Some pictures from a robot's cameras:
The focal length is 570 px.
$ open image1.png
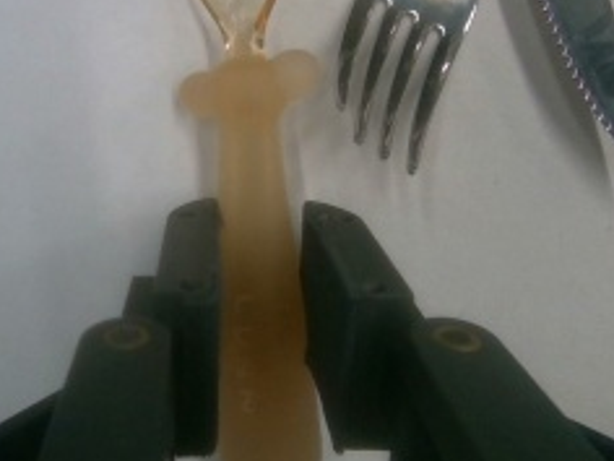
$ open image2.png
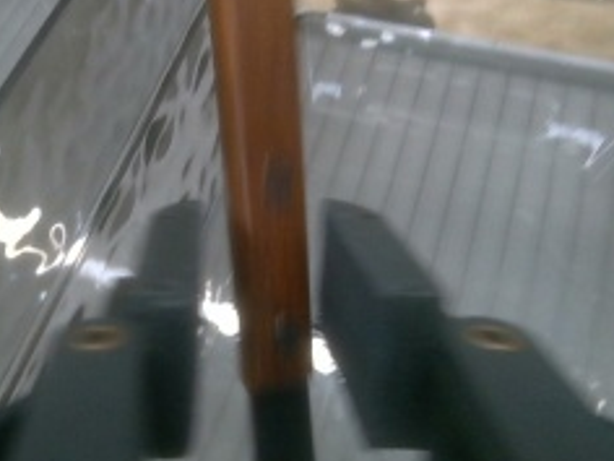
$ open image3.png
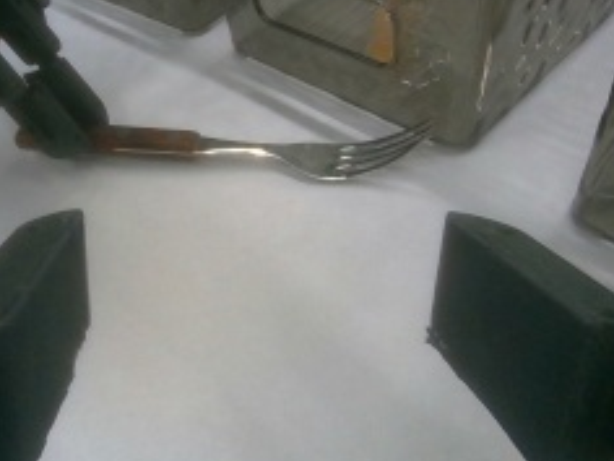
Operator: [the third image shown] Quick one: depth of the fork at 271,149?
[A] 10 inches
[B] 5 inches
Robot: [A]
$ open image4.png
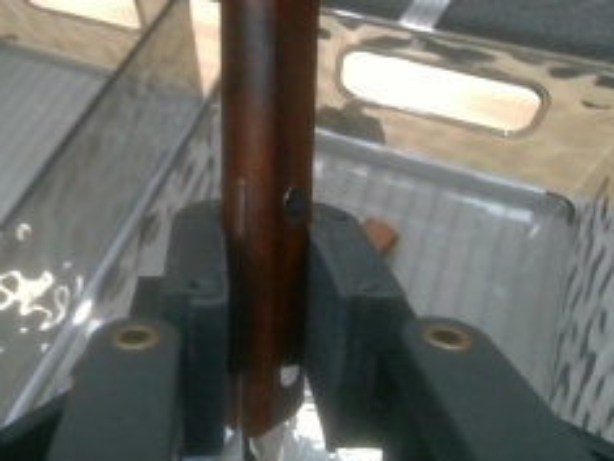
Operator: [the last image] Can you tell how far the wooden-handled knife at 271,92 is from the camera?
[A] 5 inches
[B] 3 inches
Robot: [B]
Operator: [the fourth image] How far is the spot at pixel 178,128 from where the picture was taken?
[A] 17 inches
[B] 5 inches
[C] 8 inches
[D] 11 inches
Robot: [D]
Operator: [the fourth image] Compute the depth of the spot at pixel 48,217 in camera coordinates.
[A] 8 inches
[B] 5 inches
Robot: [A]
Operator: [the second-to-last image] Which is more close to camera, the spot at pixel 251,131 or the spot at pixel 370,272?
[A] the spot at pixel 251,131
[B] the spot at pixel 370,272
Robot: [B]
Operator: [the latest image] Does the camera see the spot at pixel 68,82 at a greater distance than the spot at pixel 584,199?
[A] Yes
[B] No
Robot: [A]
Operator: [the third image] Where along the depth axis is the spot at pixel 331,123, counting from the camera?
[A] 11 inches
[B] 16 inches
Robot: [A]
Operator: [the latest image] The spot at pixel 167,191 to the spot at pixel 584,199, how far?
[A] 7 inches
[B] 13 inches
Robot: [A]
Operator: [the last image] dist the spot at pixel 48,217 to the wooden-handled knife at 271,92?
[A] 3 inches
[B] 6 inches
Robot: [B]
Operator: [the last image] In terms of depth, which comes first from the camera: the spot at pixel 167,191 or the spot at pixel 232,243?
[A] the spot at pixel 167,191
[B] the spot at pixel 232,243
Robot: [B]
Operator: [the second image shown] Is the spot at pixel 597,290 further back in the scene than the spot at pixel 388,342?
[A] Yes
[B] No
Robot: [A]
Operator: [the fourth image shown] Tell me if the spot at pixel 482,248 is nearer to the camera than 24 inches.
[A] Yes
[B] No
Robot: [A]
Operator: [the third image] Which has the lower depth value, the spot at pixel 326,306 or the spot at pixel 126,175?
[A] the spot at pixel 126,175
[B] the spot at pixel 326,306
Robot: [B]
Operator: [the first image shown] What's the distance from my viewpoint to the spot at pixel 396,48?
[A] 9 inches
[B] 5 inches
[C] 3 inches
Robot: [B]
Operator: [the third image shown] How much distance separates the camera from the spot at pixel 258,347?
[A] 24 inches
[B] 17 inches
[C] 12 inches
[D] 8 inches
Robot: [D]
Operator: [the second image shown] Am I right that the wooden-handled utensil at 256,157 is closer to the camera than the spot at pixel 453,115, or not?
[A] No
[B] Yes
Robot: [B]
